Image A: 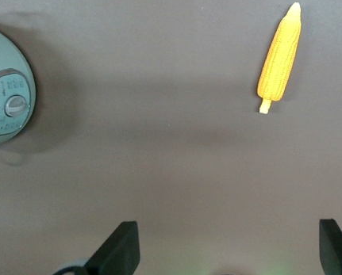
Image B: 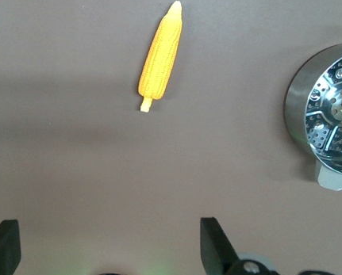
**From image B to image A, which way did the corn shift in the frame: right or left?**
Right

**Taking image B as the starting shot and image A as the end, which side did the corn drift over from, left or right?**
Left

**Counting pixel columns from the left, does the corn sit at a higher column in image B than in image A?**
No

